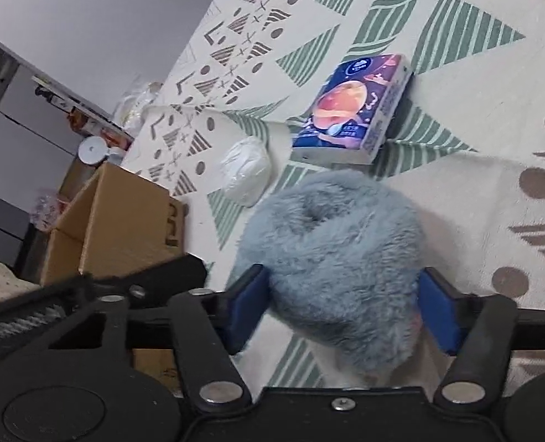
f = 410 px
Point to a fluffy blue-grey plush.
Answer: (x=332, y=252)
Which lies at a shorter distance from the camera: point (x=429, y=367) or point (x=296, y=85)? Tell me briefly.
Answer: Comparing point (x=429, y=367) with point (x=296, y=85), the nearer to the camera is point (x=429, y=367).
